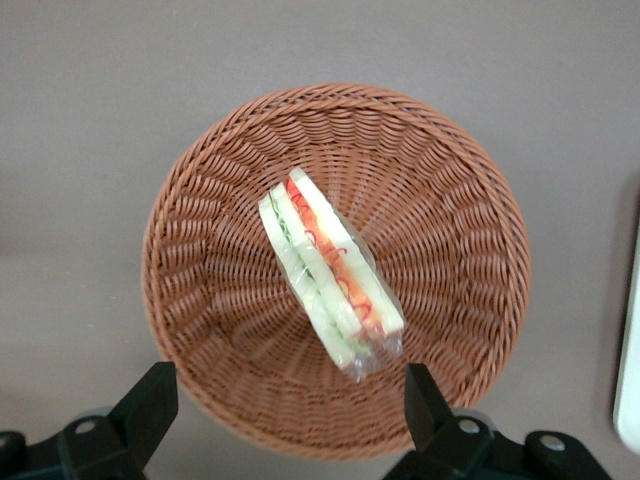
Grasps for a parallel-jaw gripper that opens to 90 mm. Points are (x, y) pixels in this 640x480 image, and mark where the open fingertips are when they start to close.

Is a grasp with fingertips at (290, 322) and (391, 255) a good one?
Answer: Yes

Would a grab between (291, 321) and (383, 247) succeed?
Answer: Yes

